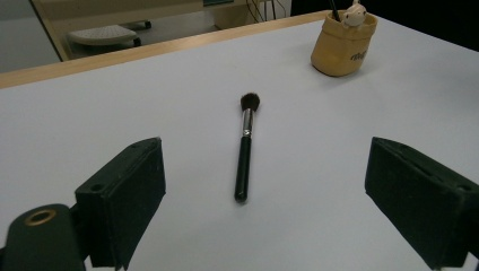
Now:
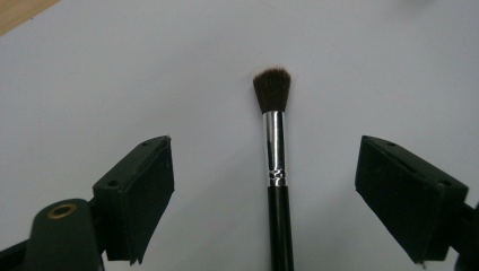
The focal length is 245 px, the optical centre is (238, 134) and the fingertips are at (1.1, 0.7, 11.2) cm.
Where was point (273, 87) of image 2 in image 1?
[251, 99]
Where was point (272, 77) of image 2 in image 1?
[251, 95]
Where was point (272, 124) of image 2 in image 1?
[247, 114]
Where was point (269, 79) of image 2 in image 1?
[249, 96]
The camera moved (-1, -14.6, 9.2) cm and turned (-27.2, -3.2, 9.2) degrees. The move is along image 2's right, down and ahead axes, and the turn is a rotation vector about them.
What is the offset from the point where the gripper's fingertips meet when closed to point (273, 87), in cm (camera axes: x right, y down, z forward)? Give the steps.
Match in image 1: (251, 99)
Lens distortion: small
Without the rotation = (251, 99) rotated by (27.2, 3.2, -9.2) degrees = (251, -43)
Parallax in y = -43 - 87 = -130 px
Pixels from centre = -43 - 134 = -177 px
Depth = (focal length · move down - pixels from centre · move ahead) / parallax = (245 · (-14.6) - (-177) · 9.2) / (-130) = (-3577 - (-1628.4)) / (-130) = -1948.6 / (-130) = 15.0 cm
Right of the camera = (x - centre x) · depth / focal length = (273 - 238) · 15.0 / 245 = 2.1 cm
Down from the camera = (y - centre y) · depth / focal length = (87 - 134) · 15.0 / 245 = -2.9 cm
From the fingertips = (right, down, depth) - fingertips = (2.1, -2.9, 15.0) - (1.1, 0.7, 11.2) = (1.0, -3.6, 3.8) cm
Would closing now pinch that exact spot? no
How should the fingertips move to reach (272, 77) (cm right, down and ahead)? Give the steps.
Match in image 1: (251, 95)
Lens distortion: small
Without the rotation = (251, 95) rotated by (27.2, 3.2, -9.2) degrees = (251, -49)
Parallax in y = -49 - 77 = -126 px
Pixels from centre = -49 - 134 = -183 px
Depth = (focal length · move down - pixels from centre · move ahead) / parallax = (245 · (-14.6) - (-183) · 9.2) / (-126) = (-3577 - (-1683.6)) / (-126) = -1893.4 / (-126) = 15.0 cm
Right of the camera = (x - centre x) · depth / focal length = (272 - 238) · 15.0 / 245 = 2.1 cm
Down from the camera = (y - centre y) · depth / focal length = (77 - 134) · 15.0 / 245 = -3.5 cm
From the fingertips = (right, down, depth) - fingertips = (2.1, -3.5, 15.0) - (1.1, 0.7, 11.2) = (1.0, -4.2, 3.8) cm
Would closing now pinch that exact spot? no
